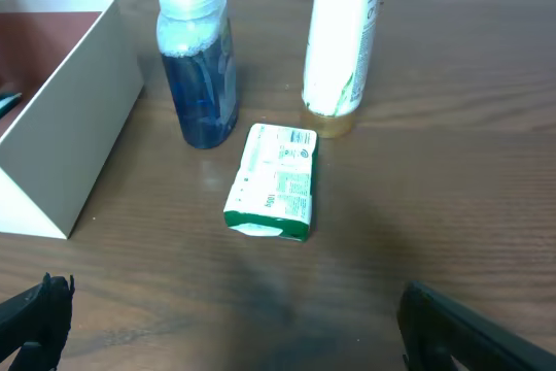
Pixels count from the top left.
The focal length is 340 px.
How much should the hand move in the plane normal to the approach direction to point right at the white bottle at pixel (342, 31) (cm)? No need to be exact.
7cm right, 7cm up

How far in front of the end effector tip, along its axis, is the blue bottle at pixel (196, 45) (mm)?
about 166mm

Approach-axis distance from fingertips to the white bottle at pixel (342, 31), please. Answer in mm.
about 168mm

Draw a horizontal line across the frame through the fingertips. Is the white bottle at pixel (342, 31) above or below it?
above

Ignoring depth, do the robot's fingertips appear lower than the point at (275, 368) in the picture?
no

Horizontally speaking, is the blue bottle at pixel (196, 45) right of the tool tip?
no

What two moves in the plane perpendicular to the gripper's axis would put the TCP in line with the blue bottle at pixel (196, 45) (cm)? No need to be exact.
3cm left, 6cm up

